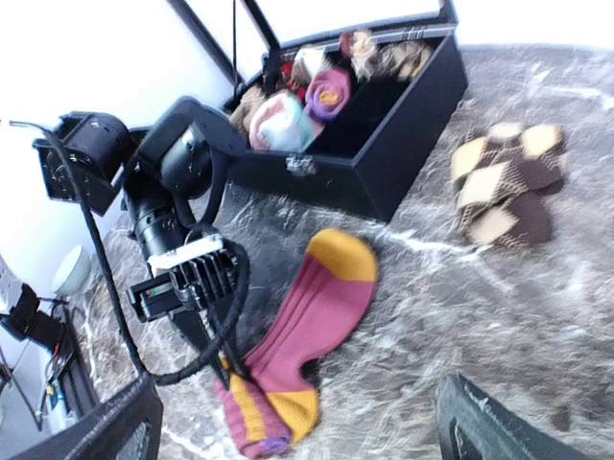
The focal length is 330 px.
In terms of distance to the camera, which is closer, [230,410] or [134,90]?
[230,410]

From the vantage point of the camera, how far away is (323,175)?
0.28 meters

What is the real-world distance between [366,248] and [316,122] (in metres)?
0.16

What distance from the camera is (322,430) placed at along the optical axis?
0.652 feet

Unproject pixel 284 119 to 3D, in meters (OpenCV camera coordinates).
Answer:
(-0.014, -0.113, 0.320)

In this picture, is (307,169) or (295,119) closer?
(307,169)

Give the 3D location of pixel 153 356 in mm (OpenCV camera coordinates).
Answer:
(-166, 144, 334)

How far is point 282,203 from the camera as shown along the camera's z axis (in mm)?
386

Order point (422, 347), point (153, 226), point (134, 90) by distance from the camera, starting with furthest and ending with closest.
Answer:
point (134, 90) → point (153, 226) → point (422, 347)

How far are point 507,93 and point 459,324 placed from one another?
0.921 feet

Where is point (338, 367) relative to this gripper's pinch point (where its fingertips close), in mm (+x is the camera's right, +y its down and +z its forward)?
(29, 49, 132)

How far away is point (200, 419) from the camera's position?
0.25m

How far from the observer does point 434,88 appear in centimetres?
29.3

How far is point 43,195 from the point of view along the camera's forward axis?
59.4 cm

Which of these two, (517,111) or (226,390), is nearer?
(226,390)

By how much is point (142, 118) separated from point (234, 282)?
0.73m

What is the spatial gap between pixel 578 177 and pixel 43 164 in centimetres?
44.4

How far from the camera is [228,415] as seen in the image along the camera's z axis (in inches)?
8.31

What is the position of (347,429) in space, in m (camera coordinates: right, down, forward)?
(0.033, 0.134, 0.192)

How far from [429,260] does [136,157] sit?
0.801 ft

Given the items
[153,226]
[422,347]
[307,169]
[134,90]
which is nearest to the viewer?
[422,347]

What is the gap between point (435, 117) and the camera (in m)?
0.30

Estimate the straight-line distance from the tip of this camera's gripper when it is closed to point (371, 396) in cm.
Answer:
13.1

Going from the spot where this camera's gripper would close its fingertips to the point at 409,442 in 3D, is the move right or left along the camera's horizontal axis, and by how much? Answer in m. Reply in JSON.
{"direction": "right", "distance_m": 0.068}

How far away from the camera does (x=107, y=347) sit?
393mm

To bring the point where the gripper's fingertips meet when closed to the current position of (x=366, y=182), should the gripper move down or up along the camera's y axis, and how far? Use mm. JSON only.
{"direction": "up", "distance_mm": 89}

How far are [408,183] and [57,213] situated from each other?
74.3 cm
